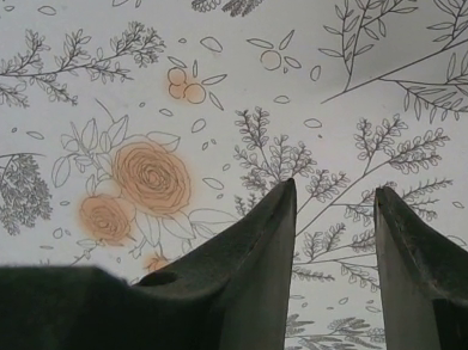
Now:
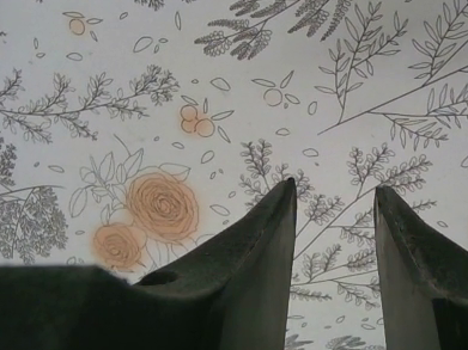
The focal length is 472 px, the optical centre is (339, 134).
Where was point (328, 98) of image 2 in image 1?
[333, 62]
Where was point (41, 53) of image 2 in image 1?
[9, 5]
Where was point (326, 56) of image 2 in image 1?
[331, 14]
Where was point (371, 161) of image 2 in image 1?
[381, 134]
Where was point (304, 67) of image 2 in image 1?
[306, 26]
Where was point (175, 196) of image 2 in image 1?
[164, 167]
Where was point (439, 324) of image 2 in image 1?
on the gripper
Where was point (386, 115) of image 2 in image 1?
[399, 82]
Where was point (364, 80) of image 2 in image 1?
[375, 42]
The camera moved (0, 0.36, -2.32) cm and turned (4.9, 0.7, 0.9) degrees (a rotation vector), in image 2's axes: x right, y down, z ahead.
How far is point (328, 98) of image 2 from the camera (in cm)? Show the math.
In image 1: (333, 62)
Lens distortion: small
Without the rotation = (333, 62) rotated by (-4.9, -0.7, -0.9) degrees = (327, 103)
Parallax in y = 103 - 98 = 5 px, too small to triangulate
Depth by eye ≈ 19.8 cm
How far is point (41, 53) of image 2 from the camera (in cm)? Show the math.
In image 1: (9, 5)
Lens distortion: small
Without the rotation = (9, 5) rotated by (-4.9, -0.7, -0.9) degrees = (5, 52)
Parallax in x = 5 - 41 = -36 px
Pixels from centre = 5 - 339 = -334 px
Depth = (focal length · move right - pixels from centre · move ahead) / parallax = (472 · 0 - (-334) · (-2.32)) / (-36) = (0 - 774.88) / (-36) = -774.88 / (-36) = 21.5 cm
